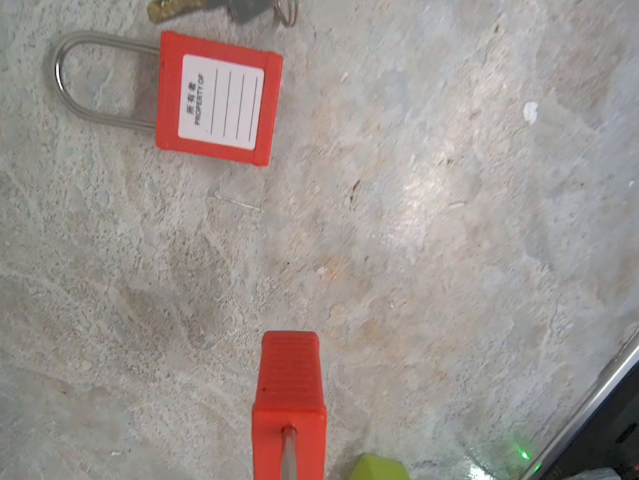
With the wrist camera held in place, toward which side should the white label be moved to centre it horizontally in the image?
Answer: right
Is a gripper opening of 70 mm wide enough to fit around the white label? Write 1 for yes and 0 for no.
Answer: 1
